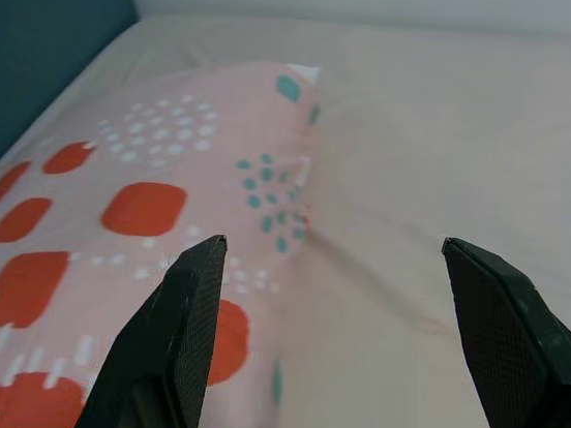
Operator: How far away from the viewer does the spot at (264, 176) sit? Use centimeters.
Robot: I'd say 37.9 centimeters.
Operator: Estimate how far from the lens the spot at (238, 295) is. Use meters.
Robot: 0.297 meters from the camera.
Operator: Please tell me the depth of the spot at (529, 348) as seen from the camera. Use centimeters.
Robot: Maybe 7.2 centimeters.
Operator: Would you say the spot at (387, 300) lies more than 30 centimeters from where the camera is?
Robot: Yes
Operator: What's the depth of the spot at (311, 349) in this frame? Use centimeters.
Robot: 39.6 centimeters.
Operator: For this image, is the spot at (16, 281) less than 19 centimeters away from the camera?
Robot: No
